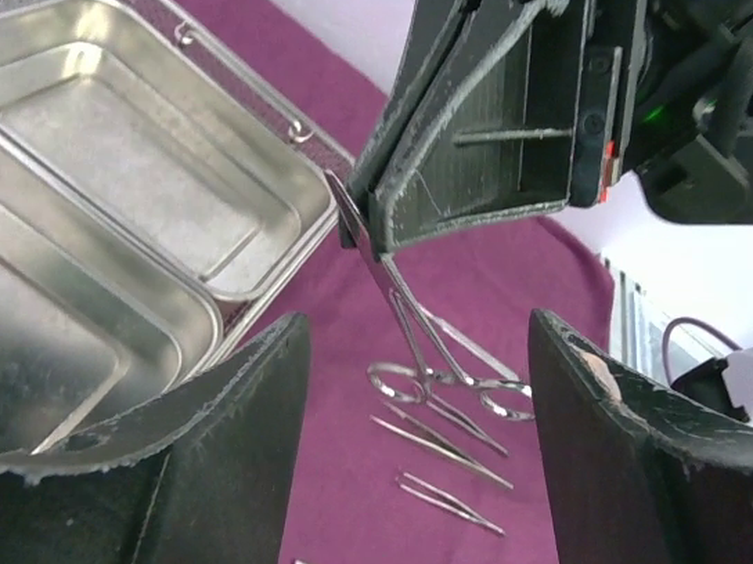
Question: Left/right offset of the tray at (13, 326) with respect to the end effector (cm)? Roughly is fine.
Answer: left by 22 centimetres

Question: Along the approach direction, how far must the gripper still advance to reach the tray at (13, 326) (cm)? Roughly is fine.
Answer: approx. 9 centimetres

